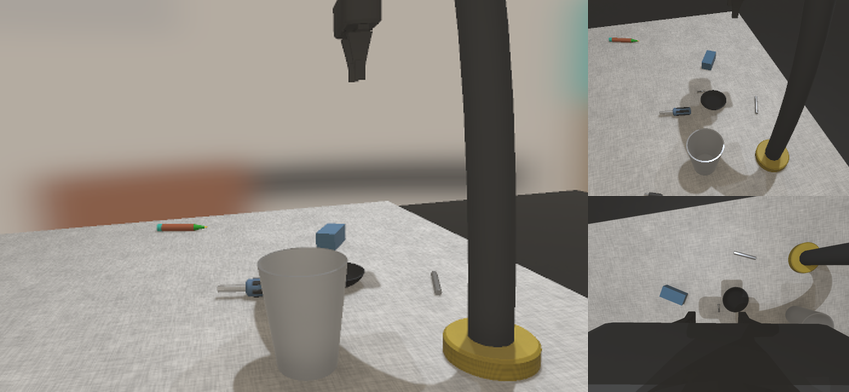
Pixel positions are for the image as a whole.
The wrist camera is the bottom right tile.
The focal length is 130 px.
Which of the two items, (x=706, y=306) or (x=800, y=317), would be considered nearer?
(x=800, y=317)

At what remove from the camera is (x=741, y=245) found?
413 millimetres

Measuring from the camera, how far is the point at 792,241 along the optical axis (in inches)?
16.09

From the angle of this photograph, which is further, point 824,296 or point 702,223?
point 824,296

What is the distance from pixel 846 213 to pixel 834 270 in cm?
16.4

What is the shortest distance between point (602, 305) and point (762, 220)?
0.592m

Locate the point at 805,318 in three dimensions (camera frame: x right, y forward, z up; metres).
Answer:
(0.223, 0.343, -0.063)

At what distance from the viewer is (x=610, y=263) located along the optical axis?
0.430m

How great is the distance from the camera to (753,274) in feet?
1.410

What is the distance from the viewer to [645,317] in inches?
18.28

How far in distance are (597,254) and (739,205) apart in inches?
18.29

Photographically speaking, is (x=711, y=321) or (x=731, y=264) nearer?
(x=731, y=264)

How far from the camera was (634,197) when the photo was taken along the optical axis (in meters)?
1.237

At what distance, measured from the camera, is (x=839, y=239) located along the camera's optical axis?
0.406 meters

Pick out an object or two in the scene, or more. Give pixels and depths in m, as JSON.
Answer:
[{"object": "bowl", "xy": [735, 299], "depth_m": 0.443}, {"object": "cup", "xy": [803, 313], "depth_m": 0.364}, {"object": "bolt", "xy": [718, 306], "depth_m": 0.445}, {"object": "block", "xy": [673, 295], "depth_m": 0.414}]

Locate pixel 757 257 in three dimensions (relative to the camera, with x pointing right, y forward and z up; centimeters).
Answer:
(12.2, 41.9, 11.6)

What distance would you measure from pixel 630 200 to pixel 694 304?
1405mm

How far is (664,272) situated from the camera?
1.421 feet
